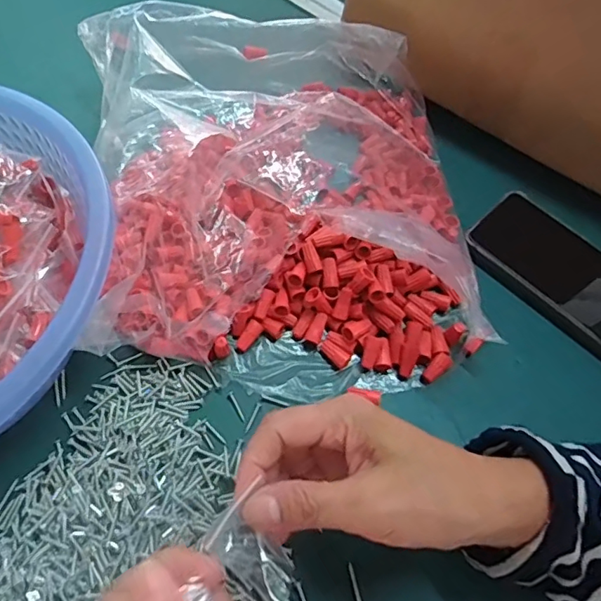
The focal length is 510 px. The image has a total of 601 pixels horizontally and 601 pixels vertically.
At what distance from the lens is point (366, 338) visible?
0.38 metres

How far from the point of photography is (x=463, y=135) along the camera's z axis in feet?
1.60

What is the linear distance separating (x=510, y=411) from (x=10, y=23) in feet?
2.11

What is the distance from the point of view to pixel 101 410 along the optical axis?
341 millimetres

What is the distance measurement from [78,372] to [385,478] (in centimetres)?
22.0

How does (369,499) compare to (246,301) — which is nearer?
(369,499)

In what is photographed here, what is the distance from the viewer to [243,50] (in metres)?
0.46

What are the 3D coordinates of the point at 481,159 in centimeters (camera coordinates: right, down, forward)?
(16.5, -13.1, 47.6)

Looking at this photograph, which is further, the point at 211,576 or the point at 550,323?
the point at 550,323

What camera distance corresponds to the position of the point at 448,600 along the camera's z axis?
0.33m

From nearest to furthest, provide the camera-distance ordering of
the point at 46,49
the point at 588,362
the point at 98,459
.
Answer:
the point at 98,459
the point at 588,362
the point at 46,49

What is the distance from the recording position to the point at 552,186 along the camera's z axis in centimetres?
47.6

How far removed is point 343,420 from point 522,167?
0.34 m

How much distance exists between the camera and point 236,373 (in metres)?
0.36

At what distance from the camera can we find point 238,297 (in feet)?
1.24

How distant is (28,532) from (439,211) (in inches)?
14.04

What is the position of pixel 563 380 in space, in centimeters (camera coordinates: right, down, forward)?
(18.6, 5.5, 39.9)

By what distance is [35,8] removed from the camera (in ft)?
1.78

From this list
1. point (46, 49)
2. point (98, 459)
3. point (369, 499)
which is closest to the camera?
point (369, 499)

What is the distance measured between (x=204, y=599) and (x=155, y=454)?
0.349 feet

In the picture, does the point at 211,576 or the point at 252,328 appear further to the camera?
the point at 252,328

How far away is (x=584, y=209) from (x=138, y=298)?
38.5 centimetres

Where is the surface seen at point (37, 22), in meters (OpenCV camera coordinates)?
(-0.315, -0.332, 0.552)
